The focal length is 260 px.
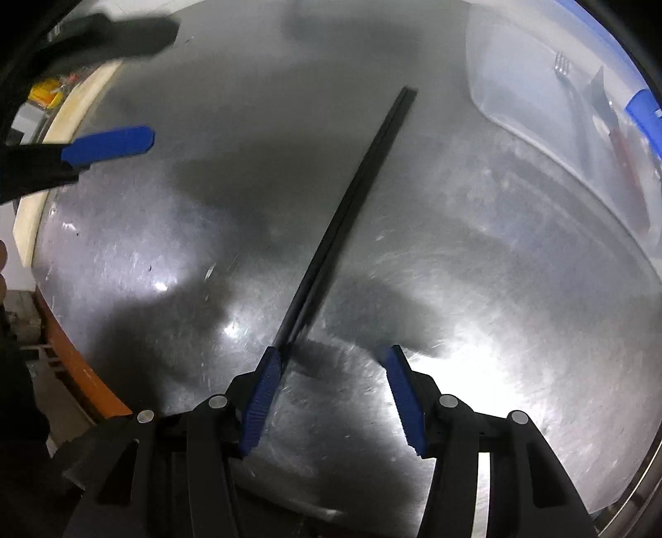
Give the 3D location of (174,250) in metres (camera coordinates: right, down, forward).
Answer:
(-0.103, -0.024, 0.145)

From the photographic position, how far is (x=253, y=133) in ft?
0.46

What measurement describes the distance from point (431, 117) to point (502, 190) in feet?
0.21

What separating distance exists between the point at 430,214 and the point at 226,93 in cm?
17.9

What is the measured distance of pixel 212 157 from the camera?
145 millimetres

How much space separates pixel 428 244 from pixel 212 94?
203mm

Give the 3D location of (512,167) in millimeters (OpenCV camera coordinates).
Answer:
(122, -79, 122)

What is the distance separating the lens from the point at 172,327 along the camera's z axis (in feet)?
0.47

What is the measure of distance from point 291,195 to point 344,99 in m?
0.08

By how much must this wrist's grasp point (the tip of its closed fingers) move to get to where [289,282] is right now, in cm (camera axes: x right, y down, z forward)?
(-2.3, -3.9, 0.7)

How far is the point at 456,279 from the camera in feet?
0.41

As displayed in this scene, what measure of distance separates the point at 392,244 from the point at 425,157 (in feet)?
0.20

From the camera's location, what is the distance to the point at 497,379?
12.0 cm

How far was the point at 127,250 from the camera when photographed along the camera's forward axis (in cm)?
15.0

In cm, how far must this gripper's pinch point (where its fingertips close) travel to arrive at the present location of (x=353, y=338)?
1.5

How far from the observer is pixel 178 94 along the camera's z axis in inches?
5.94

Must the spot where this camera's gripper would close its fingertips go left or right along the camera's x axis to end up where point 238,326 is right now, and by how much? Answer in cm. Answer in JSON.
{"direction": "left", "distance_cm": 5.3}

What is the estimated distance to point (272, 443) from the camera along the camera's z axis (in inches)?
5.27

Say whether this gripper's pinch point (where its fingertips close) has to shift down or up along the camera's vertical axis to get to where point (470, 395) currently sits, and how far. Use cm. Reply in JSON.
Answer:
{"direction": "down", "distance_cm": 2.7}

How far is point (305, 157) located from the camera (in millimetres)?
136

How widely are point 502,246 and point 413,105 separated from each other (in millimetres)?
107

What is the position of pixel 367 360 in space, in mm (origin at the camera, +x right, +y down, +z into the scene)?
(20, 39, 130)
